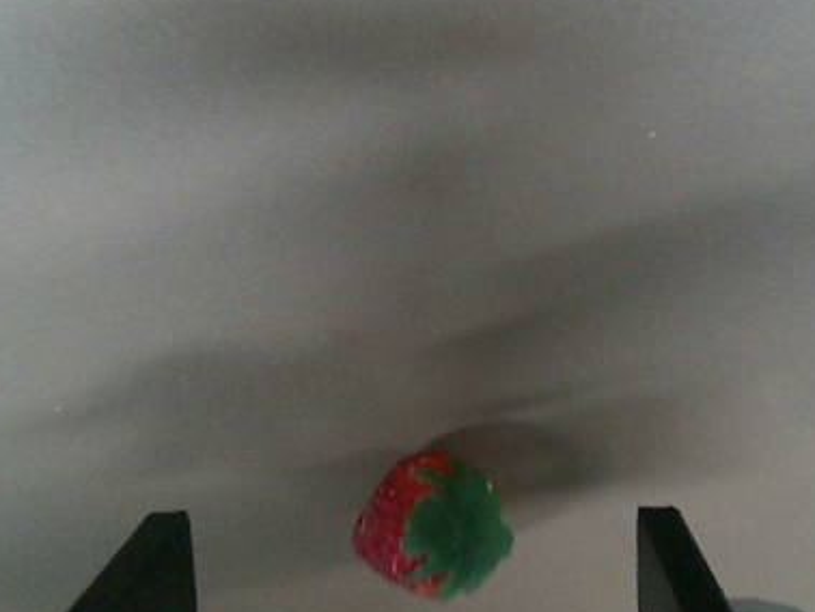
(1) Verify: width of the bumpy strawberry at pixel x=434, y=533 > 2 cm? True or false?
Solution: true
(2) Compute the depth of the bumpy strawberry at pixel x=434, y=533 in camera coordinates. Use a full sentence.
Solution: The bumpy strawberry at pixel x=434, y=533 appears at a camera distance of 18.6 cm.
